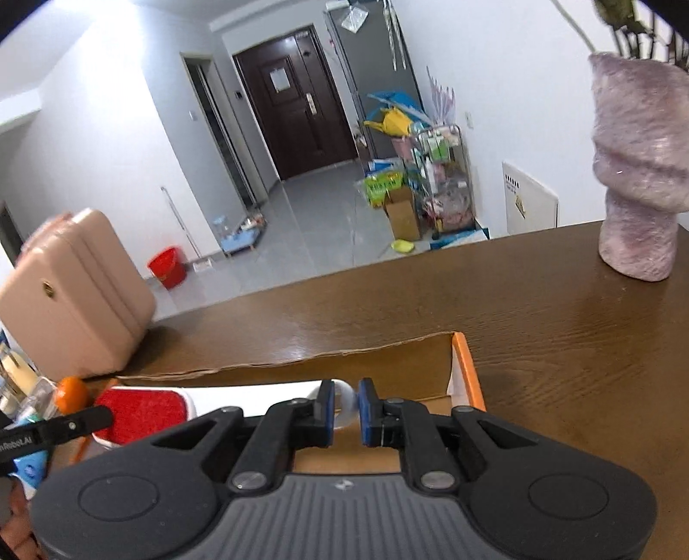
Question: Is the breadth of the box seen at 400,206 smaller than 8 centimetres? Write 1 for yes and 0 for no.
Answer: 0

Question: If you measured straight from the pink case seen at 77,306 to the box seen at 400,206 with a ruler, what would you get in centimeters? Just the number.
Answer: 175.0

